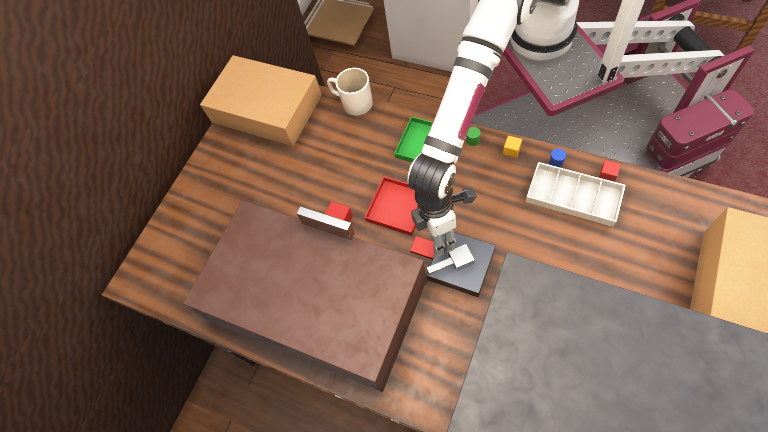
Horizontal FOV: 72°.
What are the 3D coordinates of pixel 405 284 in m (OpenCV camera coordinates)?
(0.043, 0.138, 1.067)

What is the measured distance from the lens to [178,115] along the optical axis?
144.5 centimetres

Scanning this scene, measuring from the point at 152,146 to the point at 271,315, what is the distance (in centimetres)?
62.3

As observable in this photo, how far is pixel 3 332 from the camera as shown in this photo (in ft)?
3.730

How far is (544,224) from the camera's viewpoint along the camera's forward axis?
1219 mm

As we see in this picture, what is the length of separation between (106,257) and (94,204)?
159 millimetres

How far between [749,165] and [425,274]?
163.7 cm

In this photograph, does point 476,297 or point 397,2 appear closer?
point 476,297

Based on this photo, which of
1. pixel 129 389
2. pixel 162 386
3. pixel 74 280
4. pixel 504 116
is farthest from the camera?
pixel 504 116

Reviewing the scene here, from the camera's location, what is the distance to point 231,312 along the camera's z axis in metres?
1.085

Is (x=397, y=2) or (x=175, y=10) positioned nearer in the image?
(x=175, y=10)

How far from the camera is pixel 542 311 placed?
0.910 metres

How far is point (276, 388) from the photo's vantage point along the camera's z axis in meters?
1.903

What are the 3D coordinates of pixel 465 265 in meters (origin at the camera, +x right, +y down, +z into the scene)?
(0.176, 0.107, 1.145)

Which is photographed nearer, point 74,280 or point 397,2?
point 74,280

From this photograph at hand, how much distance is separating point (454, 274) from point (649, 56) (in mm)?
946

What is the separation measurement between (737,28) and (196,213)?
2221 mm

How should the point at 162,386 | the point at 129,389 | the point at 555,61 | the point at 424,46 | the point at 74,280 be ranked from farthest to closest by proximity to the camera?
1. the point at 424,46
2. the point at 162,386
3. the point at 129,389
4. the point at 555,61
5. the point at 74,280

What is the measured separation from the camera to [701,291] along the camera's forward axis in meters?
1.058

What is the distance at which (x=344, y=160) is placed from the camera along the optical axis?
1365 millimetres

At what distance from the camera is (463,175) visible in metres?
1.303

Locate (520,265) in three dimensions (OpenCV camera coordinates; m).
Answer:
(0.244, 0.089, 0.952)

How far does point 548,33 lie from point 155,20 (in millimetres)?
951
